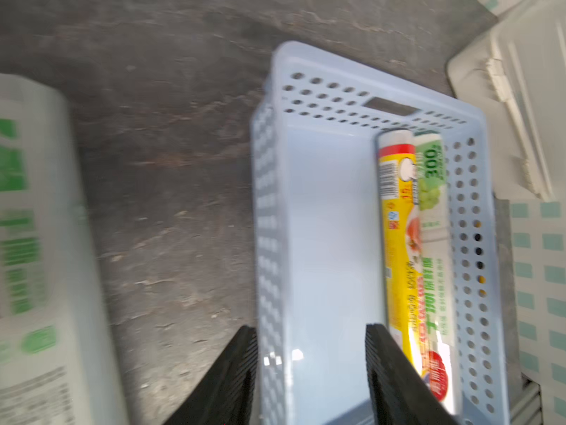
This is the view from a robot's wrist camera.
If the end effector wanted to touch the light-blue basket at pixel (315, 129), how should it shift along each of its own axes? Give it in centimeters. No need to be exact. Say it as you would aloud. Right: one centimetre, up: five centimetres and forward: nineteen centimetres.
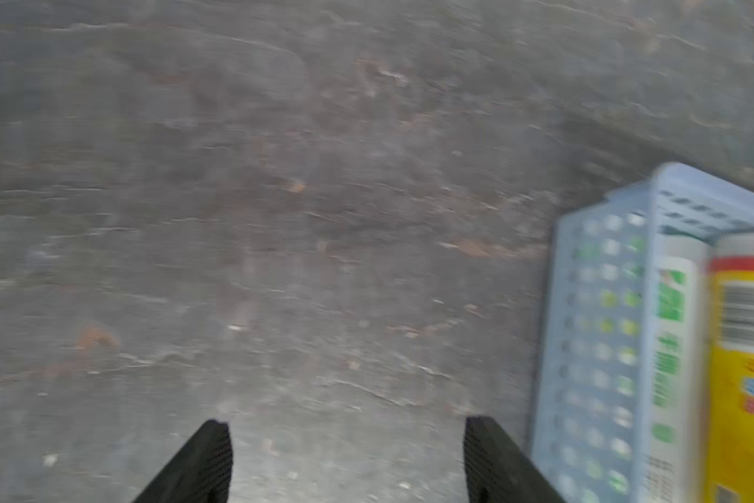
If the end effector wanted to touch the light-blue basket at pixel (684, 200), how should it shift along each of its own axes? Give it in centimeters. No need to be exact. Say it as you would aloud. Right: twenty-one centimetres, up: one centimetre and forward: fourteen centimetres.
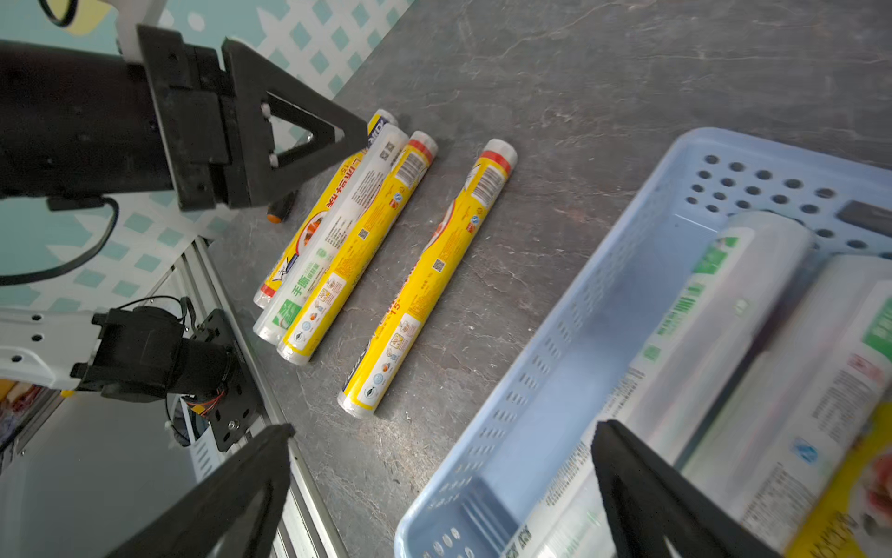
If the end effector wanted to touch the light-blue basket at pixel (723, 173), how should it shift along each of its own axes? Give it in centimeters. No need to be exact. Say it as you would aloud. Right: twenty centimetres, up: five centimetres and forward: seventeen centimetres.
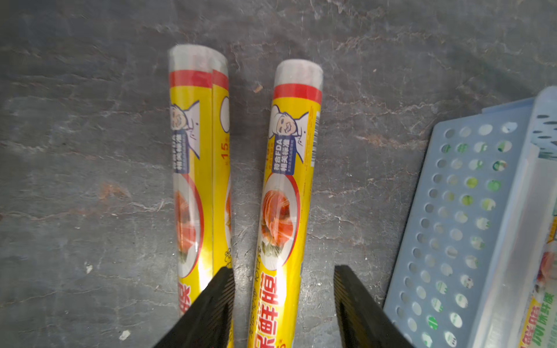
If the end effector wanted to touch the roll at pixel (298, 76), how should it shift along each of its own axes? Give it in centimeters. No need to be exact. Say it as you would aloud. Right: one centimetre, up: eight centimetres and forward: nine centimetres.
